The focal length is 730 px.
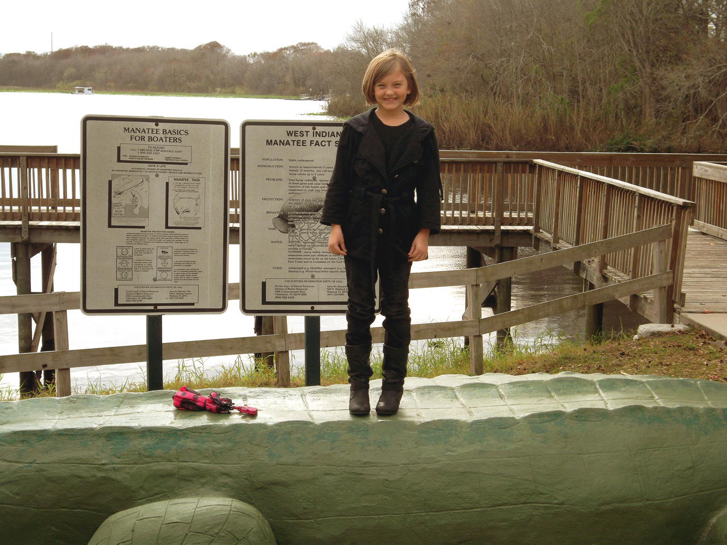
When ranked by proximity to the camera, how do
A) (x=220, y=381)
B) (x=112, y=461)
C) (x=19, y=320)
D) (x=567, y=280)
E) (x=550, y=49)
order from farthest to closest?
(x=550, y=49) → (x=567, y=280) → (x=19, y=320) → (x=220, y=381) → (x=112, y=461)

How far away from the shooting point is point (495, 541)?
315 centimetres

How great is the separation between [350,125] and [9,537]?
2299 mm

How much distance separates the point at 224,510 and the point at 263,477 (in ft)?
0.81

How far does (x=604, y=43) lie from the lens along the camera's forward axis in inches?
1129

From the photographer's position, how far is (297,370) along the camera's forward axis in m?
9.77

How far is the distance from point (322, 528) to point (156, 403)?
102 cm

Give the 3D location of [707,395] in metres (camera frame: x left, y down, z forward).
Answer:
(-1.69, 0.61, 3.57)

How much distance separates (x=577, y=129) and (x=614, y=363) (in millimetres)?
19412

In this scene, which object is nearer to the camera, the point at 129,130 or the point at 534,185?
the point at 129,130

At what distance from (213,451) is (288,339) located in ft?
11.6

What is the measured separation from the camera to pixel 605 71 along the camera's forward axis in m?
28.3

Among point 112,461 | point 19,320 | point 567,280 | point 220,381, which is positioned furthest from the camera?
point 567,280

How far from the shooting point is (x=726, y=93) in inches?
907

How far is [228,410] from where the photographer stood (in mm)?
3332

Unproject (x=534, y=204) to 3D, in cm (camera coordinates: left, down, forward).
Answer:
(-291, -116, 1238)

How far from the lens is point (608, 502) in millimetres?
3160

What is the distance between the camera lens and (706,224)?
1256 cm

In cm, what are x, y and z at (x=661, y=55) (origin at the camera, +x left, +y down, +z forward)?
(-1092, -794, 2669)

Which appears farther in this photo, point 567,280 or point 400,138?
point 567,280

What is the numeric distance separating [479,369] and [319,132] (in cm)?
368

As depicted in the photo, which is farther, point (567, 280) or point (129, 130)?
point (567, 280)

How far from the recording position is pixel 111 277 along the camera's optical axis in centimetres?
423
